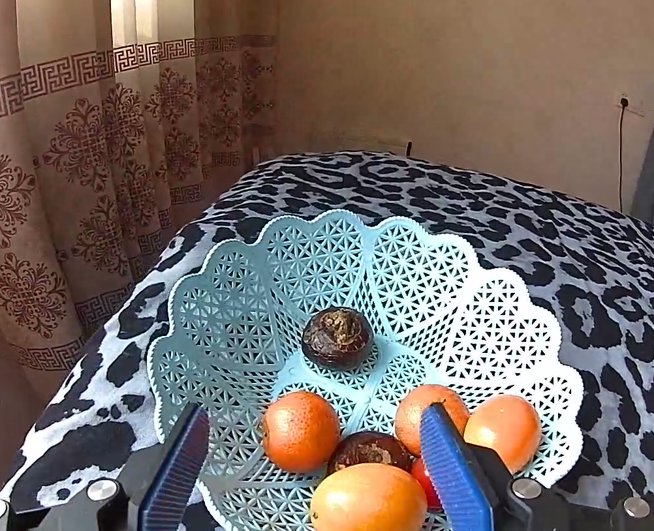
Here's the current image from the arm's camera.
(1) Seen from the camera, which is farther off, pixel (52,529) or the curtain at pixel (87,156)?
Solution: the curtain at pixel (87,156)
